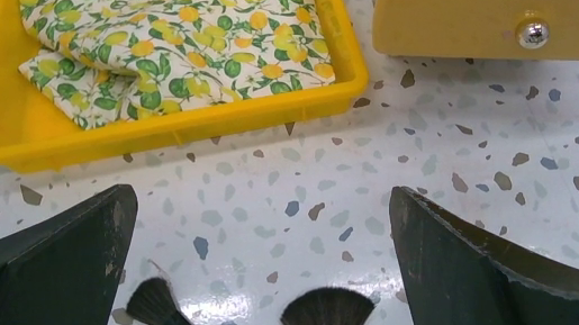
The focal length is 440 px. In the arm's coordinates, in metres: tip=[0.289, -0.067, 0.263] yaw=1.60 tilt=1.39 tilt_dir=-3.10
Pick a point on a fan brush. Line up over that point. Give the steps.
Fan brush: pixel (325, 319)
Spot straight below the gripper: (296, 309)
Error right in the image ≈ 0.022 m
Error up in the image ≈ -0.008 m
Image right, in the arm's axes = (cos(yaw), sin(yaw)) = (cos(1.60), sin(1.60)) = (-0.029, 1.000)
Image up, in the arm's axes = (-sin(yaw), cos(yaw)) = (-1.000, -0.029)
Move = error right × image right + error up × image up = 0.022 × (-0.029, 1.000) + (-0.008) × (-1.000, -0.029) = (0.007, 0.022) m
Target = tip + move = (0.289, -0.067) + (0.007, 0.022) = (0.296, -0.045) m
Length of the move = √(0.007² + 0.022²) = 0.023 m
Lined up to begin with (within 0.02 m)? 0.023 ≥ 0.02, so no
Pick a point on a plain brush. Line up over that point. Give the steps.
Plain brush: pixel (152, 306)
Spot straight below the gripper: (296, 309)
Error right in the image ≈ -0.120 m
Error up in the image ≈ 0.005 m
Image right, in the arm's axes = (cos(yaw), sin(yaw)) = (cos(1.60), sin(1.60)) = (-0.029, 1.000)
Image up, in the arm's axes = (-sin(yaw), cos(yaw)) = (-1.000, -0.029)
Move = error right × image right + error up × image up = -0.120 × (-0.029, 1.000) + 0.005 × (-1.000, -0.029) = (-0.002, -0.120) m
Target = tip + move = (0.289, -0.067) + (-0.002, -0.120) = (0.287, -0.187) m
Length of the move = √((-0.002)² + (-0.120)²) = 0.120 m
Lined up to begin with (within 0.02 m)? 0.120 ≥ 0.02, so no
